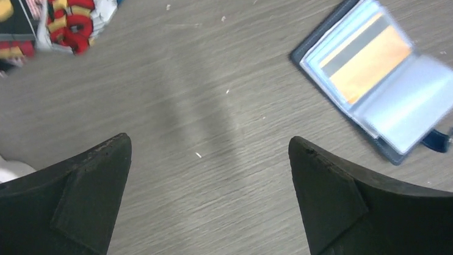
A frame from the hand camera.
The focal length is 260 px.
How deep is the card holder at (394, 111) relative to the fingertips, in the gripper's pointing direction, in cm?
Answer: about 7.9 cm
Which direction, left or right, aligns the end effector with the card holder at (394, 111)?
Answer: right
